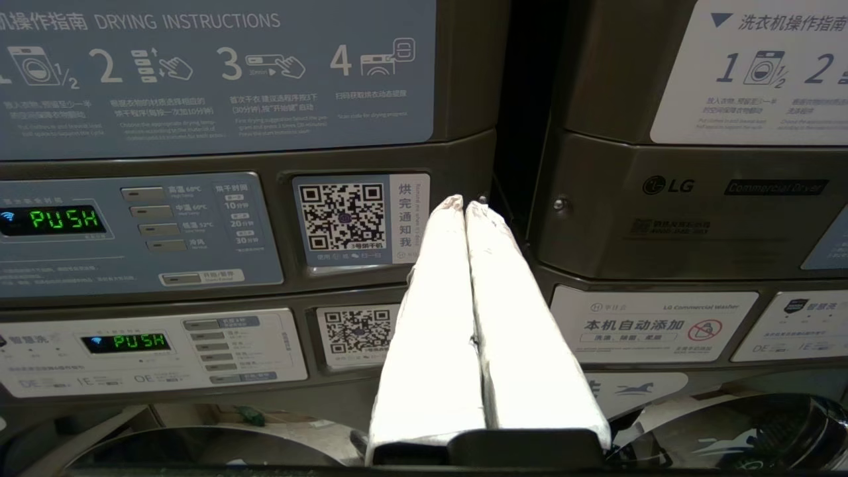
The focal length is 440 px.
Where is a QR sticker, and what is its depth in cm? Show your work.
Location: (342, 207)
Edges: (303, 217), (386, 215)
Span in pixels = sqrt((386 - 303)**2 + (217 - 215)**2) = 83 px
Real span ~ 6.2 cm
Depth = focal length * real span / span in pixels = 440 * 6.2 / 83 = 32.9 cm
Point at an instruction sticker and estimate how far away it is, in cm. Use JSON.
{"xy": [658, 326], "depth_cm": 43.1}
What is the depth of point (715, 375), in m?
0.48
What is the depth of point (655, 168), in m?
0.32
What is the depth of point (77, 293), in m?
0.35
